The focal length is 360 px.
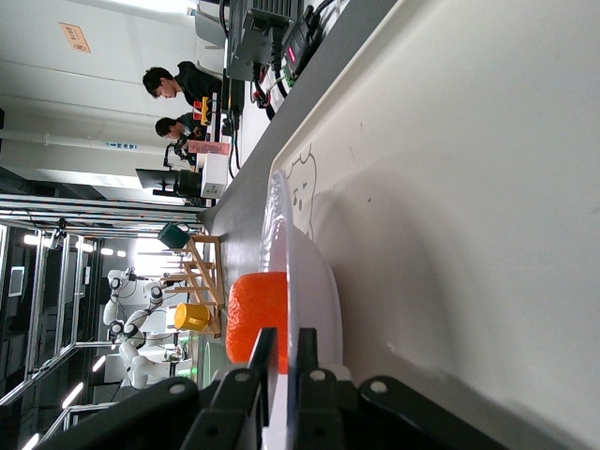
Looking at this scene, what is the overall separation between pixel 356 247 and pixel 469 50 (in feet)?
0.382

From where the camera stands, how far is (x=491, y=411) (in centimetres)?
11.7

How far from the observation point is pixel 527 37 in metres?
0.114

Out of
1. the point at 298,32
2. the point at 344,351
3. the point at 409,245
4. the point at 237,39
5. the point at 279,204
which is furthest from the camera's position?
the point at 237,39

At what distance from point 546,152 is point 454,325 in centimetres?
6.8

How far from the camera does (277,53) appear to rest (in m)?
0.426

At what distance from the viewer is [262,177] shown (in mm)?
518

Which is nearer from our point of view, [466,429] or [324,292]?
[466,429]

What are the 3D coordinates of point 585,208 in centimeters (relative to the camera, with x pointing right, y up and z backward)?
(7.3, 0.5, -9.3)

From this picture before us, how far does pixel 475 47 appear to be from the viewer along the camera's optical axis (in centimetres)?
13.4

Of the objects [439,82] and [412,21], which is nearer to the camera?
[439,82]

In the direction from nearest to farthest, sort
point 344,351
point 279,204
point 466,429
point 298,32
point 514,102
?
point 466,429 → point 514,102 → point 344,351 → point 279,204 → point 298,32

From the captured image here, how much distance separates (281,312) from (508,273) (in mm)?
116

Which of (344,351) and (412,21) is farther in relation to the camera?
(344,351)

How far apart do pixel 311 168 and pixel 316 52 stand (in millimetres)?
108

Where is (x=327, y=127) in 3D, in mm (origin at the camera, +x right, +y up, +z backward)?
(19, 74, -273)

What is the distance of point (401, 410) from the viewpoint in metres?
0.099

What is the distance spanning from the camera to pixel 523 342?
0.108m

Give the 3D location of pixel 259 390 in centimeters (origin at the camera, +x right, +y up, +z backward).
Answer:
(-1.4, -5.3, -11.6)

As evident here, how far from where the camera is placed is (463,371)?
129 millimetres

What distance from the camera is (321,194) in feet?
0.914

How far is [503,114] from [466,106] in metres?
0.019

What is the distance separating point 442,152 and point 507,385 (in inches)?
3.48
